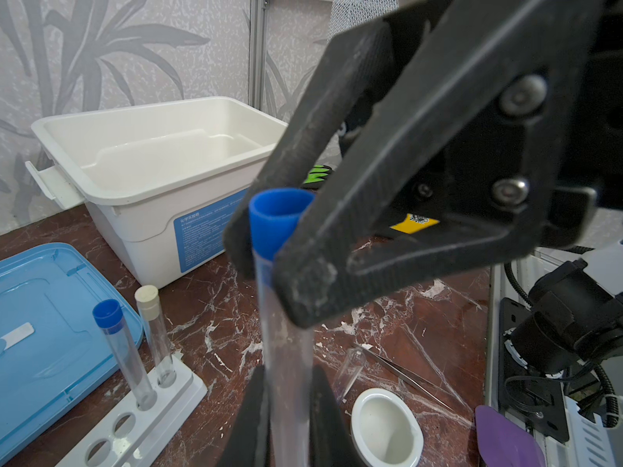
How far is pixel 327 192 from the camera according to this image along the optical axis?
0.05m

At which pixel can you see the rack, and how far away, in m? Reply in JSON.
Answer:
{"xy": [180, 384], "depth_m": 0.248}

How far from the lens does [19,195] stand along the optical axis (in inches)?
16.45

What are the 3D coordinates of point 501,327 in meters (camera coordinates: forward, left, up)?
(0.428, -0.291, -0.136)

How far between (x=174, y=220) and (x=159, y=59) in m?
0.42

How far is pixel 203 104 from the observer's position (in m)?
0.50

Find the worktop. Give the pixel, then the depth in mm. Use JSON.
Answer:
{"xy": [386, 323], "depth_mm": 409}

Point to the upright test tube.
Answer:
[285, 323]

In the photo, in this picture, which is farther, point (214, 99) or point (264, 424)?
point (214, 99)

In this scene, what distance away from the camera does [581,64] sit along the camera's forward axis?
2.31 inches

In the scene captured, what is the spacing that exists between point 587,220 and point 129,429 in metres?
0.31

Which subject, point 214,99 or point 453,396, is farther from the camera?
point 214,99

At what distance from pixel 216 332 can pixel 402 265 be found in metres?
0.34

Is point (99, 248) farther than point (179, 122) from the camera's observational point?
No

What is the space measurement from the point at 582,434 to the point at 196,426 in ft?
1.48

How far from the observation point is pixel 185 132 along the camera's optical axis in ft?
1.62

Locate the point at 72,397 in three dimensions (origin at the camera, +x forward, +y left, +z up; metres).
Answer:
(0.255, 0.249, -0.160)

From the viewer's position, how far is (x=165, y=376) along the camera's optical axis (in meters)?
0.24

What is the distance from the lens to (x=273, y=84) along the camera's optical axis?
2.523ft

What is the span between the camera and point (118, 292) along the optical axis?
356 mm
